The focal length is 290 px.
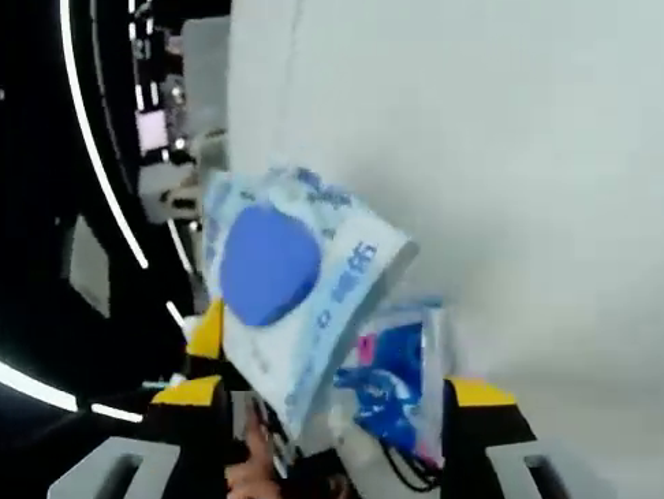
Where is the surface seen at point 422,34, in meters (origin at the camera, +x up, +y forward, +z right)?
(0.114, 0.117, 0.049)

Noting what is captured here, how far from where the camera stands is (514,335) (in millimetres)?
115

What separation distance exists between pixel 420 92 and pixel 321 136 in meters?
0.14

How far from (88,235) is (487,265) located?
3790 mm

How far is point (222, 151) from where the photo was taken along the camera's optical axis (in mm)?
2550

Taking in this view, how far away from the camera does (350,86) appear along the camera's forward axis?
19.3 cm

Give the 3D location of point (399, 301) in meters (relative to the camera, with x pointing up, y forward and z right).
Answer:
(-0.037, 0.204, 0.049)

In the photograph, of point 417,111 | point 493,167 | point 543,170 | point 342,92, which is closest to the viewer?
point 543,170

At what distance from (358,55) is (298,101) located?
13.1cm

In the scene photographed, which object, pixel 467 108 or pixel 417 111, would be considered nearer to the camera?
pixel 467 108

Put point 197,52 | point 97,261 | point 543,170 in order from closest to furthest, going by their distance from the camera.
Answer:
point 543,170 < point 197,52 < point 97,261

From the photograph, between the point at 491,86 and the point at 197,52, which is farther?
the point at 197,52

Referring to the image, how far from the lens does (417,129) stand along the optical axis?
14.7 centimetres

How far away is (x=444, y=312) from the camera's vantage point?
6.35 inches

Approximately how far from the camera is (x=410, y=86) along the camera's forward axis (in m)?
0.14

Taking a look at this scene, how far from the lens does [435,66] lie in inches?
4.71

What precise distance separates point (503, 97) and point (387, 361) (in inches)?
7.69

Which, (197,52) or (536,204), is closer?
(536,204)

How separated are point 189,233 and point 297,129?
4.90 m

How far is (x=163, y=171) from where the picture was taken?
157.05 inches

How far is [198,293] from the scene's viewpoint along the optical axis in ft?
15.90

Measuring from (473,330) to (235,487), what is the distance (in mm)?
178

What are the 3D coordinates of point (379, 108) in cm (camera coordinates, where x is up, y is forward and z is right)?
(9.2, 17.2, 3.1)
